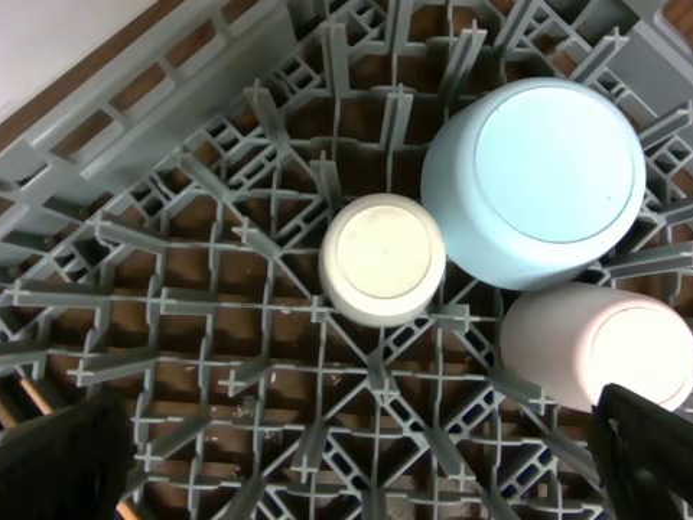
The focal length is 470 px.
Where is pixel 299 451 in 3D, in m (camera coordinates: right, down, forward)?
(-0.027, 0.110, 0.269)

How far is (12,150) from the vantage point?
0.24m

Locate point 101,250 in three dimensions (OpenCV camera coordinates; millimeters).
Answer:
(-170, -7, 326)

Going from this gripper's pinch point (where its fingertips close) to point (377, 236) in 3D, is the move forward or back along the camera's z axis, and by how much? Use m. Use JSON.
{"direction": "forward", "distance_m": 0.125}

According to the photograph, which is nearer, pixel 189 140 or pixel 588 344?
pixel 588 344

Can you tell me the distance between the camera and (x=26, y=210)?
0.28 meters

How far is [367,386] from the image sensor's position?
304mm

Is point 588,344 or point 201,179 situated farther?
point 201,179

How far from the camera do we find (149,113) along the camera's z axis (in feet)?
0.94

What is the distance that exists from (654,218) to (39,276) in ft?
1.36

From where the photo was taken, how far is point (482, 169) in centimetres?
23.0

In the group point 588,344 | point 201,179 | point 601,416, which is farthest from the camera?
point 201,179

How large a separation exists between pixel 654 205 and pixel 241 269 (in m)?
0.28

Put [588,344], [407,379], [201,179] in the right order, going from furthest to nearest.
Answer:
[407,379] > [201,179] > [588,344]

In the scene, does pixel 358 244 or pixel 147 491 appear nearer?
pixel 358 244

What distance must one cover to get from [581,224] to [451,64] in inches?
4.88

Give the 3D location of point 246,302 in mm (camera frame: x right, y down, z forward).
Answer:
(-68, 29, 317)

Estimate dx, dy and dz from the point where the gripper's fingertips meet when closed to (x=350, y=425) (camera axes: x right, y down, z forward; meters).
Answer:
(0.001, 0.074, 0.213)

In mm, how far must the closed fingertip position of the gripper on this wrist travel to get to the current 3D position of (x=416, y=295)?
131

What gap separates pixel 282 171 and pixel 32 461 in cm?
27.2

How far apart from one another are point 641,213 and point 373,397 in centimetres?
21.7

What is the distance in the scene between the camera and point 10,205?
0.27m

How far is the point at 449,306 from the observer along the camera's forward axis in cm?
29.2

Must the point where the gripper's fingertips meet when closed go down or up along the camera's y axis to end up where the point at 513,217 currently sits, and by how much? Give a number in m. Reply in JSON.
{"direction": "up", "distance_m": 0.055}

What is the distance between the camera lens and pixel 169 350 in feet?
1.04

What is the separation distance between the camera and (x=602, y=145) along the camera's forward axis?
0.23 m

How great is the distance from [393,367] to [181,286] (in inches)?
6.13
